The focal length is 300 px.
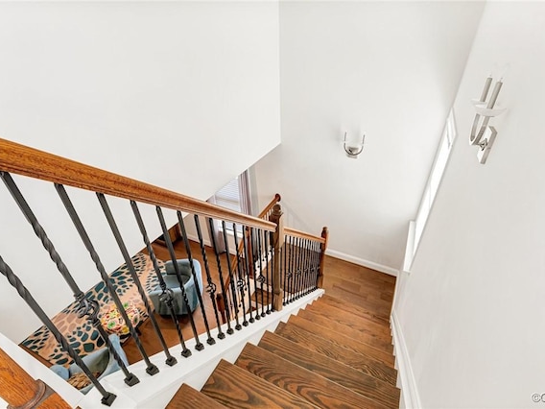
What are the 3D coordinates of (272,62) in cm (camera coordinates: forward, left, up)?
(355, 0, 165)

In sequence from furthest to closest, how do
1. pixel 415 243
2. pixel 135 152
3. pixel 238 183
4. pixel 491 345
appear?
pixel 238 183 → pixel 415 243 → pixel 135 152 → pixel 491 345

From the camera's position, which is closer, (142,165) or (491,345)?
(491,345)

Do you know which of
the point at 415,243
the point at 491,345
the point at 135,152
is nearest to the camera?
the point at 491,345

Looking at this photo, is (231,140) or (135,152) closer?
(135,152)

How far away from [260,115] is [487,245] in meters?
2.92

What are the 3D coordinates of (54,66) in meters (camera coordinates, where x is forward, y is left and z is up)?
(1.52, 1.06, 0.67)

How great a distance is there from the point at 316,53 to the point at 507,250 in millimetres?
3159

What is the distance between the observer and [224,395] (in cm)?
150

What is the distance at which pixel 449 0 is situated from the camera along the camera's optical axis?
2.68 metres

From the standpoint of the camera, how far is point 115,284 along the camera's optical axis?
4.40m

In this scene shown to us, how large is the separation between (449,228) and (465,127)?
0.76 metres

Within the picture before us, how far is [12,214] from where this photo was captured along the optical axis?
4.88ft

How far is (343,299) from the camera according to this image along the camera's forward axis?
169 inches

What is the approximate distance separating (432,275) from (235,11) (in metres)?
2.66

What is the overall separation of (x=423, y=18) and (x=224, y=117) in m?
2.12

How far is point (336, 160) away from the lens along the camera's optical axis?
409cm

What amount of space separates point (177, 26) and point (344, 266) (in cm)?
393

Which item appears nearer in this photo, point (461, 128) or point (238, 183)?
point (461, 128)

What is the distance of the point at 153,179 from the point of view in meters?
2.25

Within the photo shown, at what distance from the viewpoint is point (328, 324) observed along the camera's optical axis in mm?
3062

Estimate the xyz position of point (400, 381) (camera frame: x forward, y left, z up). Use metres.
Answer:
(2.04, -0.87, -1.21)

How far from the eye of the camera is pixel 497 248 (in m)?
1.01
